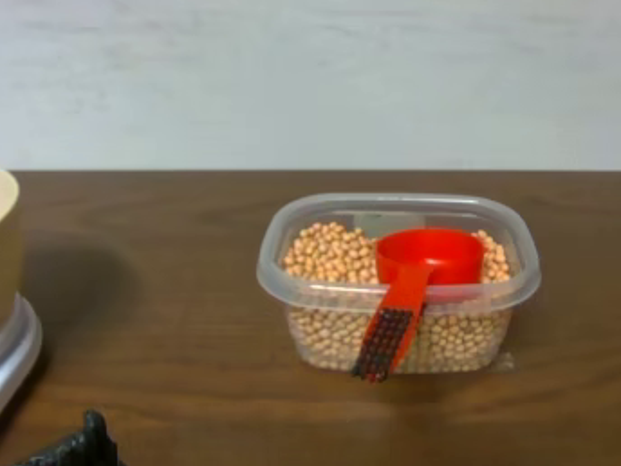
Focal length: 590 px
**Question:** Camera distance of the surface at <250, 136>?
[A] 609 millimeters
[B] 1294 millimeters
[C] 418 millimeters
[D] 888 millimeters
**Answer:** [A] 609 millimeters

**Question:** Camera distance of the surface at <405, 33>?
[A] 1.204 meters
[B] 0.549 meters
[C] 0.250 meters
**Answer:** [B] 0.549 meters

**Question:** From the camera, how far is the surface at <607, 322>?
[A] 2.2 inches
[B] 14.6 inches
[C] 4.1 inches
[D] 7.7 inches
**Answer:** [B] 14.6 inches

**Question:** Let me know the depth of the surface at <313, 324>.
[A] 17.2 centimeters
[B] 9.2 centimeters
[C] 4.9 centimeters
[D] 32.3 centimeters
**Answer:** [D] 32.3 centimeters

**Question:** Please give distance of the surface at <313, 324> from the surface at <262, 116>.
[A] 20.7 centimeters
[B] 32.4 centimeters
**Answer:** [B] 32.4 centimeters

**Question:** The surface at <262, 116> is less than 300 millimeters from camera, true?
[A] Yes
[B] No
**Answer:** [B] No

